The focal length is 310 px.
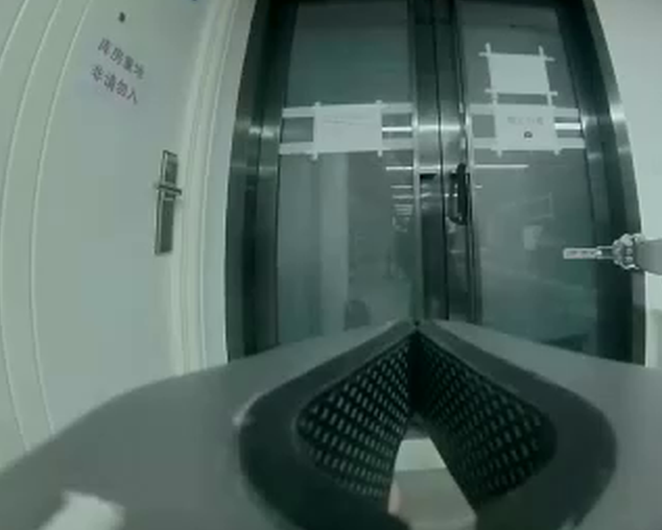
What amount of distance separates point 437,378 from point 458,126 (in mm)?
1364

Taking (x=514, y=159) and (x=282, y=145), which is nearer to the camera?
(x=514, y=159)

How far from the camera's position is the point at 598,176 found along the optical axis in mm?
1078

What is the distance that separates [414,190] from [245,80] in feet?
3.039

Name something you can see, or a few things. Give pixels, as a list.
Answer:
- thin metal key (587, 253)

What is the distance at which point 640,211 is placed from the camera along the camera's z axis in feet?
3.123

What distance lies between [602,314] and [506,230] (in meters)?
0.648

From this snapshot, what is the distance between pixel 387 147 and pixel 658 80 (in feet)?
4.876

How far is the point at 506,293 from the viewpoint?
1240mm

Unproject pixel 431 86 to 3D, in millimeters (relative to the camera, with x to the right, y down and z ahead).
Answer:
(431, -796, 1198)

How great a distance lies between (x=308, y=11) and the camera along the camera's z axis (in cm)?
130.8

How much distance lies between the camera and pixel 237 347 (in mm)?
1405

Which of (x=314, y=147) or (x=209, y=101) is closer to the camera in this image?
(x=209, y=101)

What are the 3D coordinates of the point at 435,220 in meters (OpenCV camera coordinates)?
(0.435, -0.179, 1.267)

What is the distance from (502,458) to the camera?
0.071 m

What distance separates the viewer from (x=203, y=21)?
96.7 centimetres

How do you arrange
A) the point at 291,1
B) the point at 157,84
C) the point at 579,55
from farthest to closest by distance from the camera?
1. the point at 291,1
2. the point at 579,55
3. the point at 157,84

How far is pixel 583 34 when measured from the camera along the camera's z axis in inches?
36.58
